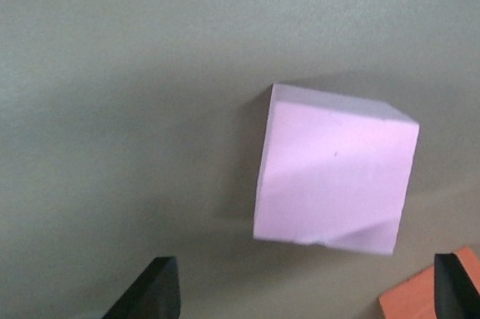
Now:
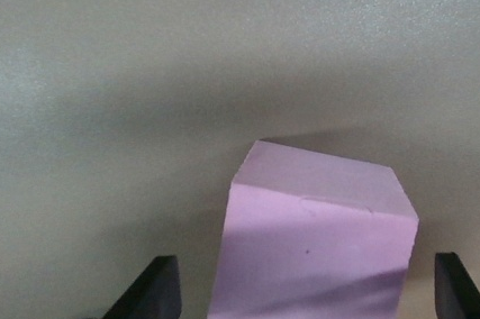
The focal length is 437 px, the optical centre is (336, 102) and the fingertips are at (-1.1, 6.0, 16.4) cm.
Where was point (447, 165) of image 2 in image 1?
[431, 99]
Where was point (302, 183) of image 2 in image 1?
[326, 104]
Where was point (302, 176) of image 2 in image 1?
[323, 101]
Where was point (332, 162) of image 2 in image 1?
[339, 96]
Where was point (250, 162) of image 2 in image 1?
[278, 92]
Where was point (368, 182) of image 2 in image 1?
[373, 107]
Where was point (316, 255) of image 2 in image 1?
[343, 157]
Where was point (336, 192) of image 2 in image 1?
[353, 111]
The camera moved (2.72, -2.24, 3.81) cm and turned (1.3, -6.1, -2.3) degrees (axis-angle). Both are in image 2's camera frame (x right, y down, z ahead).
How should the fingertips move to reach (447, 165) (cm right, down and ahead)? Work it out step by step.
Match in image 1: (431, 99)
Lens distortion: small
Corrected for the turn = (431, 99) rotated by (-1.3, 6.1, 2.3) degrees = (481, 114)
Parallax in y = 114 − 165 = -51 px
Pixels from centre = 114 − 102 = 12 px
Depth = (focal length × move down − pixels from centre × move ahead) ÷ parallax = (437 × (-2.24) − 12 × 3.81) ÷ (-51) = (-978.88 − 45.72) ÷ (-51) = -1024.6 ÷ (-51) = 20.1 cm
Right of the camera = (x − centre x) × depth ÷ focal length = (447 − 336) × 20.1 ÷ 437 = 5.1 cm
Down from the camera = (y − centre y) × depth ÷ focal length = (165 − 102) × 20.1 ÷ 437 = 2.9 cm
Offset = (right, down, depth) − fingertips = (5.1, 2.9, 20.1) − (-1.1, 6.0, 16.4) = (6.2, -3.1, 3.7) cm
Between the fingers? no
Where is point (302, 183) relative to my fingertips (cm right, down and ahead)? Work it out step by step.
Match in image 1: (326, 104)
Lens distortion: small
Corrected for the turn = (326, 104) rotated by (-1.3, 6.1, 2.3) degrees = (372, 114)
Parallax in x = 372 − 302 = 70 px
Pixels from centre = 372 − 336 = 36 px
Depth = (focal length × move right − pixels from centre × move ahead) ÷ parallax = (437 × 2.72 − 36 × 3.81) ÷ 70 = (1188.64 − 137.16) ÷ 70 = 1051.48 ÷ 70 = 15.0 cm
Right of the camera = (x − centre x) × depth ÷ focal length = (302 − 336) × 15.0 ÷ 437 = -1.2 cm
Down from the camera = (y − centre y) × depth ÷ focal length = (183 − 102) × 15.0 ÷ 437 = 2.8 cm
Offset = (right, down, depth) − fingertips = (-1.2, 2.8, 15.0) − (-1.1, 6.0, 16.4) = (-0.1, -3.2, -1.4) cm
Between the fingers? no
